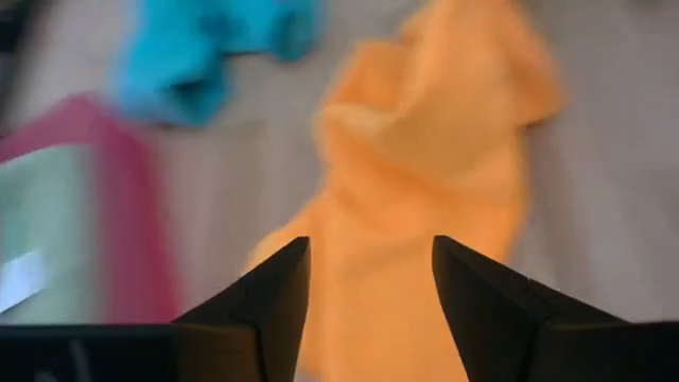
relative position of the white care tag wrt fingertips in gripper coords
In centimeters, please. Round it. left by 24 centimeters, down by 8 centimeters and forward by 12 centimeters
